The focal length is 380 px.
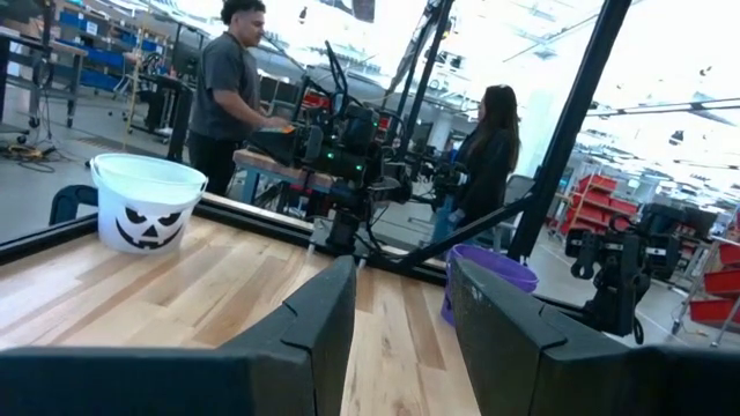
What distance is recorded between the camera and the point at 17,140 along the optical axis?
349.1 centimetres

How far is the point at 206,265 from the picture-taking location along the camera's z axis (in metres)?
0.573

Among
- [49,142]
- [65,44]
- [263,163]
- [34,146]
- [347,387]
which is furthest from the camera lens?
[65,44]

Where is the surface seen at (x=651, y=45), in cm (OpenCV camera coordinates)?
(303.7, -180.1, 402.5)

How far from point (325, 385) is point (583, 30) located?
5.400 m

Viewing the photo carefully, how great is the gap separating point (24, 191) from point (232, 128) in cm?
190.6

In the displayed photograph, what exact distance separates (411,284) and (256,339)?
2.322 ft

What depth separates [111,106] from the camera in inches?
202.34

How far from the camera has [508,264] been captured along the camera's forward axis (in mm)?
687

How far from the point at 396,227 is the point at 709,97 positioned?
3.797m

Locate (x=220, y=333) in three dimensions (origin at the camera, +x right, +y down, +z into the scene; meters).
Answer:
(-0.174, 0.140, 0.425)

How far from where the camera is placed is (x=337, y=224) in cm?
77.9

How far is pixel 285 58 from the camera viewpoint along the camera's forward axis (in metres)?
4.008

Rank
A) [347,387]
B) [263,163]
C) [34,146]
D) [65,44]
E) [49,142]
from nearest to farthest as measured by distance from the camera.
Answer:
[347,387] → [263,163] → [34,146] → [49,142] → [65,44]

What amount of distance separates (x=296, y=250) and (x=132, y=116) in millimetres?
5237

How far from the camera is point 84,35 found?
4.434 meters

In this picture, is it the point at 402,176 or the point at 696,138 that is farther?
the point at 696,138

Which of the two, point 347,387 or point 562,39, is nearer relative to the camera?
point 347,387

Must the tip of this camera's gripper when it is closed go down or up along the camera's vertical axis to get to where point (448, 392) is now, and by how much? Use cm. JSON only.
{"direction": "down", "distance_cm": 19.7}

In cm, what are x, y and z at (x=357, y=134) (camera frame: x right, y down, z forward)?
(-2.6, -13.5, 66.2)

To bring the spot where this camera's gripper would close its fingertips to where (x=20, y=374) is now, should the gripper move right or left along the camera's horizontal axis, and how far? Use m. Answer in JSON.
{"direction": "left", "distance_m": 0.043}

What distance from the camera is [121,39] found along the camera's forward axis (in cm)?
449.7

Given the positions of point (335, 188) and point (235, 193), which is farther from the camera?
point (235, 193)

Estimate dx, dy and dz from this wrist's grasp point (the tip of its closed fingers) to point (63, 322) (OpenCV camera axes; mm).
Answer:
(-317, 92, 257)

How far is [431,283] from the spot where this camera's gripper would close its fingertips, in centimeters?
69.9

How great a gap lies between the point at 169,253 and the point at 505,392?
60.7 cm

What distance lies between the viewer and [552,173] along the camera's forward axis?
751 mm
